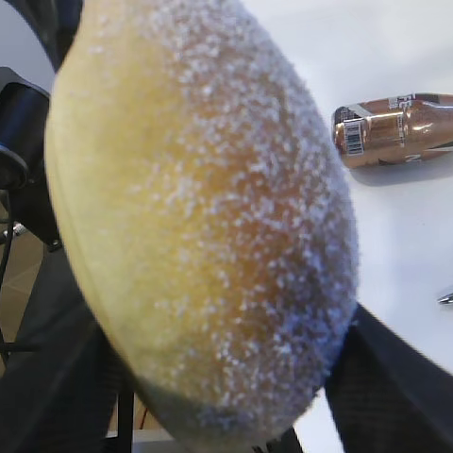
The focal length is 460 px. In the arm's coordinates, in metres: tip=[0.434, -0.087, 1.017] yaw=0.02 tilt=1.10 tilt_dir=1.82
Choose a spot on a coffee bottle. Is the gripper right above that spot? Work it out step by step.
Coffee bottle: pixel (419, 127)
Spot straight below the gripper: (217, 305)
Offset right in the image ≈ 0.091 m
Offset up in the image ≈ 0.222 m
Image right, in the arm's axes = (cos(yaw), sin(yaw)) = (cos(0.02), sin(0.02)) = (1.000, 0.020)
Image up, in the arm's axes = (-sin(yaw), cos(yaw)) = (-0.020, 1.000)
Move = offset right × image right + offset up × image up = 0.091 × (1.000, 0.020) + 0.222 × (-0.020, 1.000) = (0.087, 0.224) m
New position = tip + move = (0.434, -0.087) + (0.087, 0.224) = (0.521, 0.137) m
Distance to move = √(0.087² + 0.224²) = 0.240 m
Lined up (within 0.02 m)? 0.240 ≥ 0.02, so no
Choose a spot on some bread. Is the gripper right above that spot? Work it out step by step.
Bread: pixel (203, 209)
Spot straight below the gripper: (217, 305)
Offset right in the image ≈ 0.017 m, ignoring height (the point only appears left of the landing spot because of the viewpoint)
Offset up in the image ≈ -0.004 m
Image right, in the arm's axes = (cos(yaw), sin(yaw)) = (cos(0.02), sin(0.02)) = (1.000, 0.020)
Image up, in the arm's axes = (-sin(yaw), cos(yaw)) = (-0.020, 1.000)
Move = offset right × image right + offset up × image up = 0.017 × (1.000, 0.020) + (-0.004) × (-0.020, 1.000) = (0.017, -0.004) m
New position = tip + move = (0.434, -0.087) + (0.017, -0.004) = (0.451, -0.091) m
Distance to move = √(0.017² + (-0.004)²) = 0.017 m
Lined up (within 0.02 m)? 0.017 < 0.02, so yes
